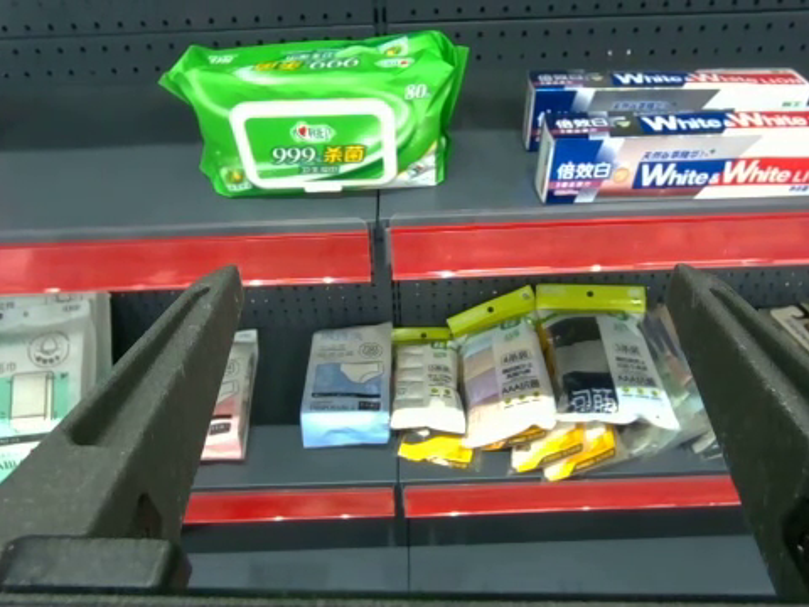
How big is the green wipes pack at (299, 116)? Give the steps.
Physical span ≈ 18.4 cm
Edge pixels: (199, 123), (453, 106)
Apparent span = √((453 - 199)² + (123 - 106)²) = 255 px
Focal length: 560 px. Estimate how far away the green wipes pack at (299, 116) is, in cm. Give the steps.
Depth = focal length · physical span / apparent span = 560 · 18.4 / 255 = 40.4 cm
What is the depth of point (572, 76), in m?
0.471
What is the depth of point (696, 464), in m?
0.723
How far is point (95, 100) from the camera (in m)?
0.614
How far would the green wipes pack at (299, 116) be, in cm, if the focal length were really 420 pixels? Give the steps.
Depth = focal length · physical span / apparent span = 420 · 18.4 / 255 = 30.3 cm
